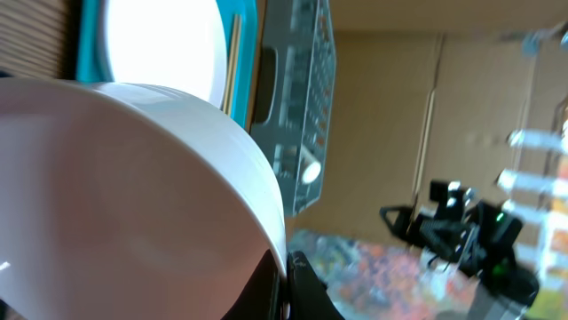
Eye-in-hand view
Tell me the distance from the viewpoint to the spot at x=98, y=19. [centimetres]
I'd say 19.6 centimetres.
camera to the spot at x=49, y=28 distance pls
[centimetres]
It's 18.3 centimetres away.
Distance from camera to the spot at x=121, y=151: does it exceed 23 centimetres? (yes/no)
No
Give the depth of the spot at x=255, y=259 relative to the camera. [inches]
Somewhere near 5.1 inches.
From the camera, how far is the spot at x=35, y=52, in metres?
Estimated at 0.177 metres.
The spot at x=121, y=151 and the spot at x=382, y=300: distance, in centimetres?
Just about 121.8 centimetres.
